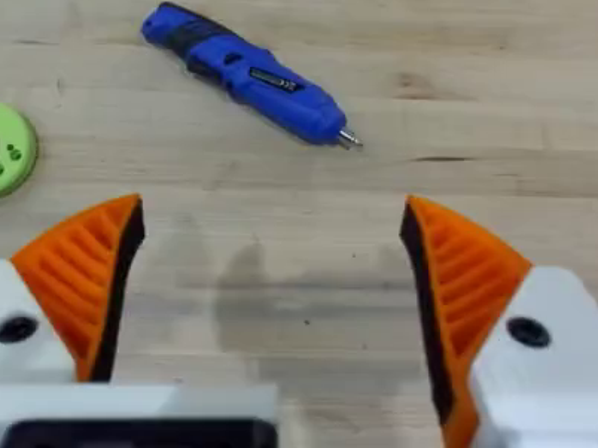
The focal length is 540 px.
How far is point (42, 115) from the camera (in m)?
0.515
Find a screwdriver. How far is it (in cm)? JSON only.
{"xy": [241, 67], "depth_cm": 48.0}
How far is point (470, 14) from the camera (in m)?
0.548
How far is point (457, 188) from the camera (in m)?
0.510
